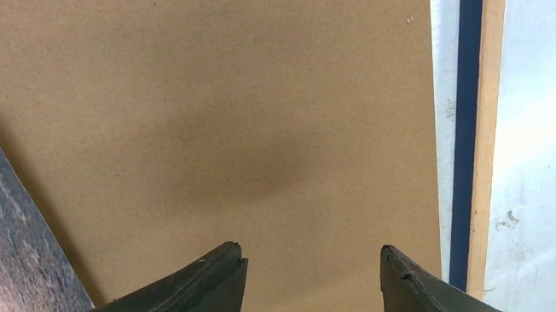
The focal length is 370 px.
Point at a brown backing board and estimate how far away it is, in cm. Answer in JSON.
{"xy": [203, 123], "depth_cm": 18.5}
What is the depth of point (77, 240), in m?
0.183
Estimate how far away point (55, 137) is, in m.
0.167
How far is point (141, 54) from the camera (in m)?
0.168
